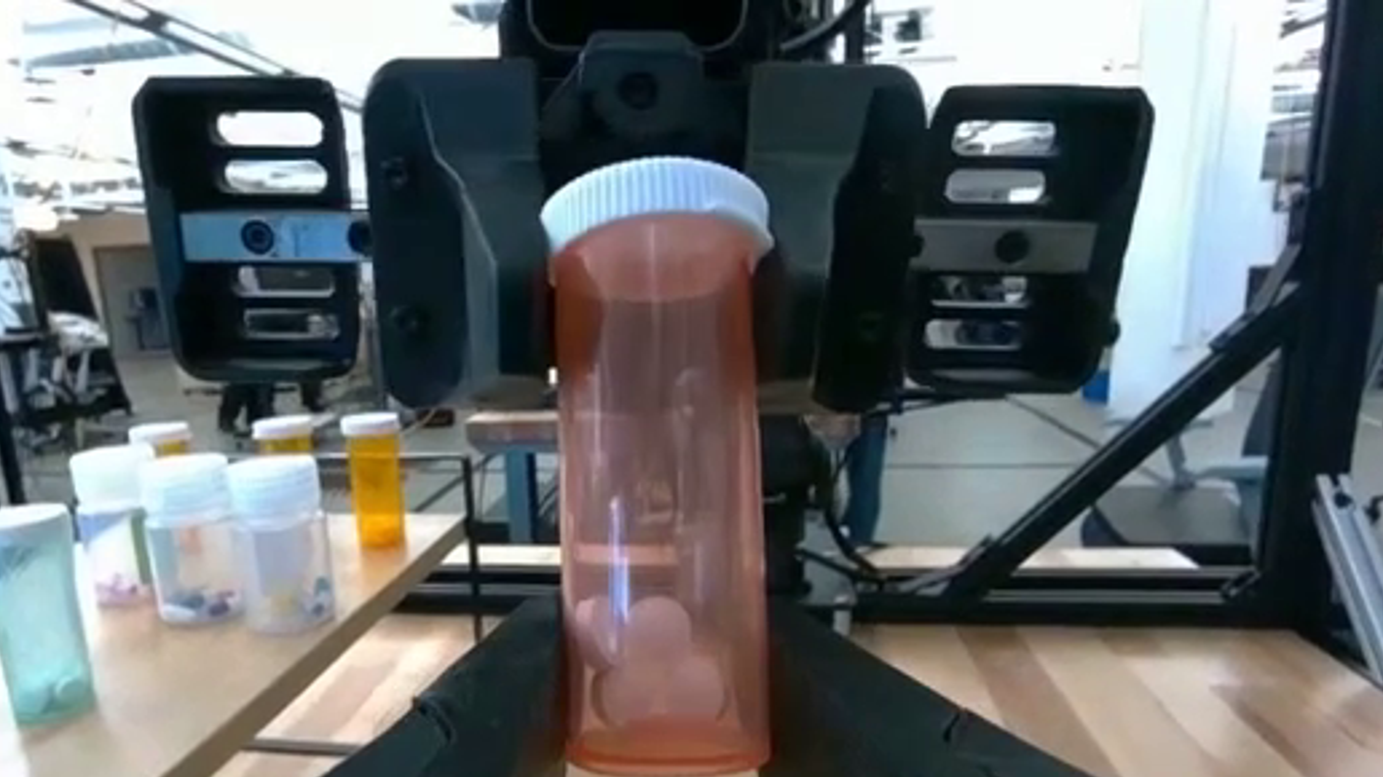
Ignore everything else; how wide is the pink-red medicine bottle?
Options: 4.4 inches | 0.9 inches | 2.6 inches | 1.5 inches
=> 0.9 inches
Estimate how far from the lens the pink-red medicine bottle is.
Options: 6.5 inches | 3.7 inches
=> 3.7 inches
